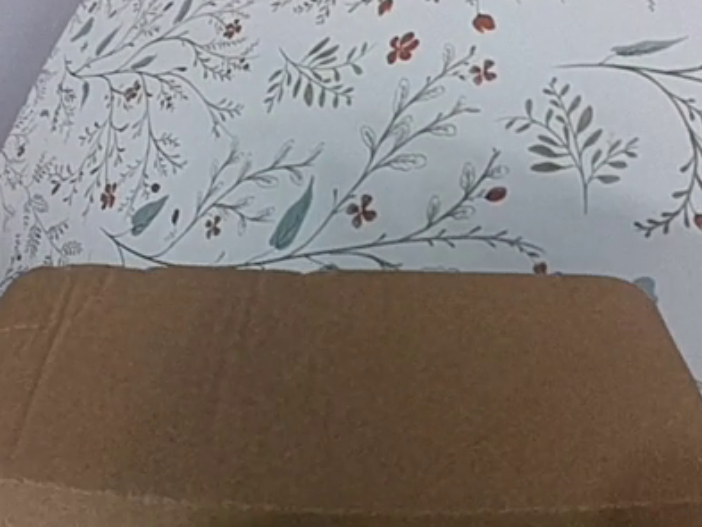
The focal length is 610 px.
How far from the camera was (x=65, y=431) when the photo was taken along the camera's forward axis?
11.2 centimetres

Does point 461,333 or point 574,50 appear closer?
point 461,333

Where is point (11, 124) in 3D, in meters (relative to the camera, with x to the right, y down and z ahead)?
(-0.343, -0.142, 0.542)

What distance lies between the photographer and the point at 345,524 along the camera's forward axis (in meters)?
0.096

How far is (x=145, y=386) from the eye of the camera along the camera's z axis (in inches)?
4.81

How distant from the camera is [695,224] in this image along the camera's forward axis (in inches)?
6.90

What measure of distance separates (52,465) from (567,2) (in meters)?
0.238

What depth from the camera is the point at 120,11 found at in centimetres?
44.1

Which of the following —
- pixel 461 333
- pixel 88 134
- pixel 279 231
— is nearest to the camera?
pixel 461 333

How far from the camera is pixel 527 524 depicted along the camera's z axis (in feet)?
0.308

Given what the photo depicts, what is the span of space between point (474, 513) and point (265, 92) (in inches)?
10.09

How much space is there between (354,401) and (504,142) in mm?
140

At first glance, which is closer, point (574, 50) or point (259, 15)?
point (574, 50)

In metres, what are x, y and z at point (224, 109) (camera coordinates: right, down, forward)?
(-0.070, -0.083, 0.321)

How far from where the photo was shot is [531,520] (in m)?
0.094

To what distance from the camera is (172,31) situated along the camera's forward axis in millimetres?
382

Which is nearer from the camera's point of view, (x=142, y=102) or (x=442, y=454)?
(x=442, y=454)

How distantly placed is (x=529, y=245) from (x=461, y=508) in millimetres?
128

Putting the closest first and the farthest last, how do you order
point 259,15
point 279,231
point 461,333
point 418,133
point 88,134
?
point 461,333 → point 418,133 → point 279,231 → point 259,15 → point 88,134

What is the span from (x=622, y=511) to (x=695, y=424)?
1.14 inches

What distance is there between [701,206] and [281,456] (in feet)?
0.506

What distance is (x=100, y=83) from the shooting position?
41.8cm

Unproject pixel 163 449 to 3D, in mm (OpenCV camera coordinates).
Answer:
(-36, 34, 108)
